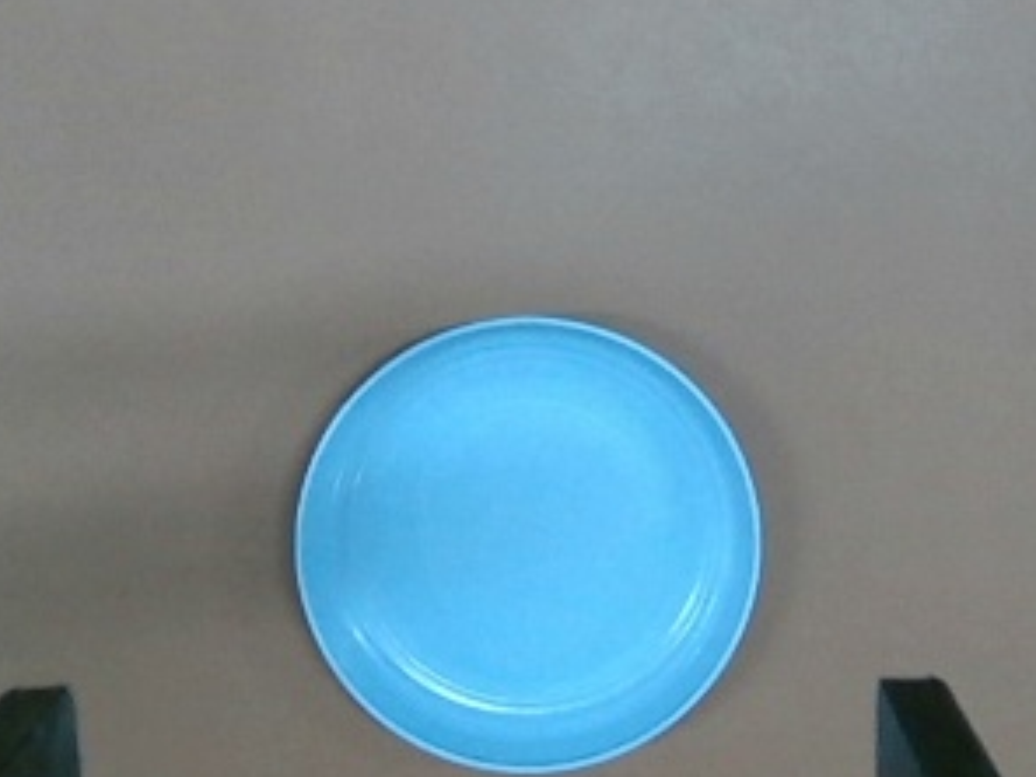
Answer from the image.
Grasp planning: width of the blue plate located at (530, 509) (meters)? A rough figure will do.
0.20 meters
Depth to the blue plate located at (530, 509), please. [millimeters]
591 millimeters
